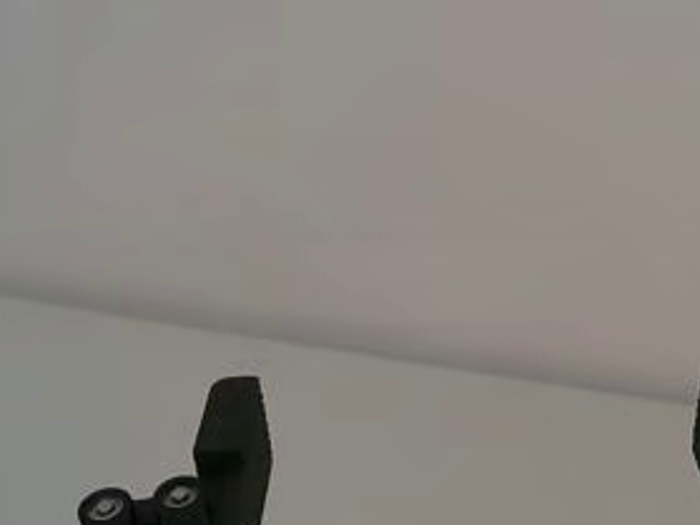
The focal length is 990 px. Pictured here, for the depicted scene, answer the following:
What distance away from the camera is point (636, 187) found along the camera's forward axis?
1.307 feet

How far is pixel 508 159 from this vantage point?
0.410 meters

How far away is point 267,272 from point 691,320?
0.641ft

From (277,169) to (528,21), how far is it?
131 mm

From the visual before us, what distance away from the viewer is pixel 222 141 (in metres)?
0.447

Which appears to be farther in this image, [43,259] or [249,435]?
[43,259]

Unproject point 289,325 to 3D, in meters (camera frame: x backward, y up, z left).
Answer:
(-0.482, -0.031, 0.028)

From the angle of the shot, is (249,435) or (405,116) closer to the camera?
(249,435)

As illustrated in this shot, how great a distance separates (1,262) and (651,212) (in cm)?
32.1

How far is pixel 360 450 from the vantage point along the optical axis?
40.4 centimetres

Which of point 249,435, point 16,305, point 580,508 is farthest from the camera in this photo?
point 16,305

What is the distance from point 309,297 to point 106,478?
0.129m

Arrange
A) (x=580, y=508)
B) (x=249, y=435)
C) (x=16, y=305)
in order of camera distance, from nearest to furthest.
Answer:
(x=249, y=435) < (x=580, y=508) < (x=16, y=305)

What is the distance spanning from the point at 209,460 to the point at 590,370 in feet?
1.033

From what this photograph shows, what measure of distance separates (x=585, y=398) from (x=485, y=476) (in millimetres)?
73

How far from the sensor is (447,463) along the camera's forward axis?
0.397m

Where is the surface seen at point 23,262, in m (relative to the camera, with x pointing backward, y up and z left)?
(-0.511, 0.000, 0.162)

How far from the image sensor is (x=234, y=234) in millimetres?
467

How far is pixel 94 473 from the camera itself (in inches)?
15.42

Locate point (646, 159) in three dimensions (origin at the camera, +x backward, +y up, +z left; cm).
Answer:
(-39.2, 4.2, -12.0)

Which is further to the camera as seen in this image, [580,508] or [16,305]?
[16,305]

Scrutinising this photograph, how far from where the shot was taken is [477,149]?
412mm

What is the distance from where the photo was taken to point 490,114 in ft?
1.320
